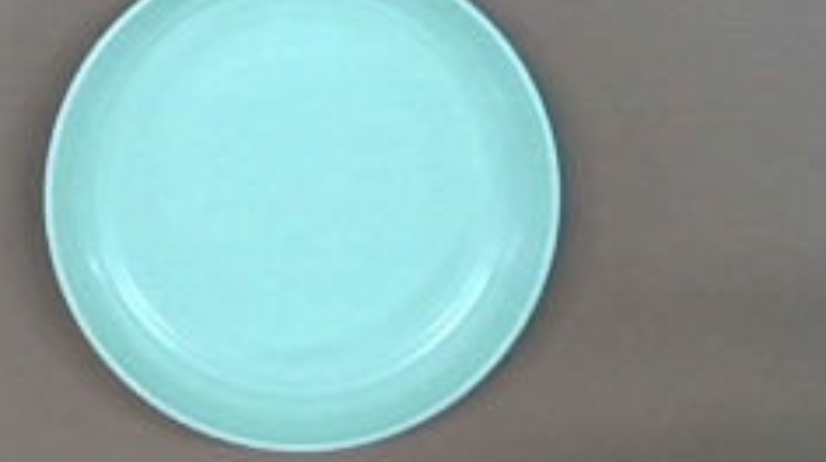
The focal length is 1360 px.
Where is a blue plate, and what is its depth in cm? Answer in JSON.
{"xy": [306, 159], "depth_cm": 54.2}
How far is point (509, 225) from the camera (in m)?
0.534
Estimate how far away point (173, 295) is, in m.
0.549
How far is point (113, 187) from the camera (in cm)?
54.1
